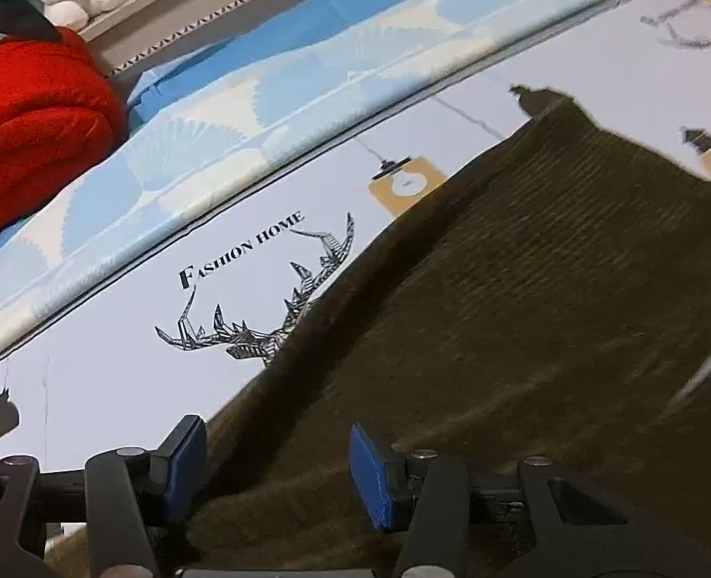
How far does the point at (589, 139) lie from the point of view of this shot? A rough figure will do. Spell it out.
thirty-eight centimetres
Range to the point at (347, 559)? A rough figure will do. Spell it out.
twenty-three centimetres
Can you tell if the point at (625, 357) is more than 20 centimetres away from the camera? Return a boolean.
true
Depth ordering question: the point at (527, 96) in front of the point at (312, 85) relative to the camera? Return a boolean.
true
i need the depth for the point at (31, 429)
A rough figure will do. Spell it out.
thirty-eight centimetres
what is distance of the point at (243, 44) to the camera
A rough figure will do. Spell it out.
eighty centimetres
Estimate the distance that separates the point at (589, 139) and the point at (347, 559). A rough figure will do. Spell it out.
thirty-five centimetres
